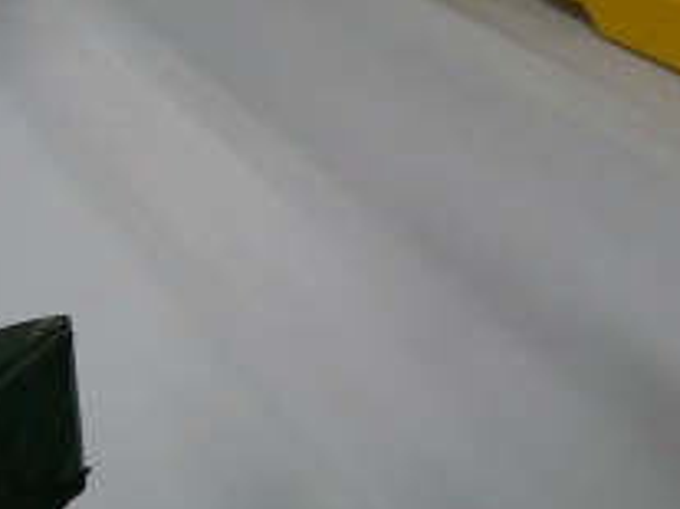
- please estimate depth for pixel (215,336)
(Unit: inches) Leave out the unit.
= 7.1
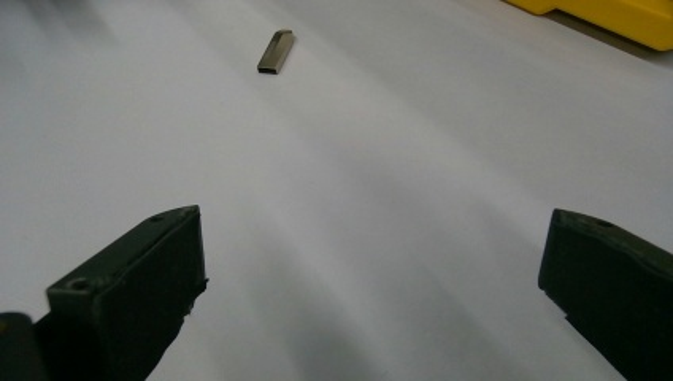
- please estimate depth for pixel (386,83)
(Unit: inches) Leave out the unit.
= 7.6
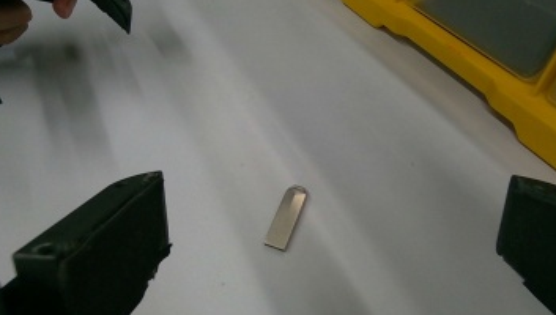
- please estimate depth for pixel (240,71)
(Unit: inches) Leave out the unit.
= 10.8
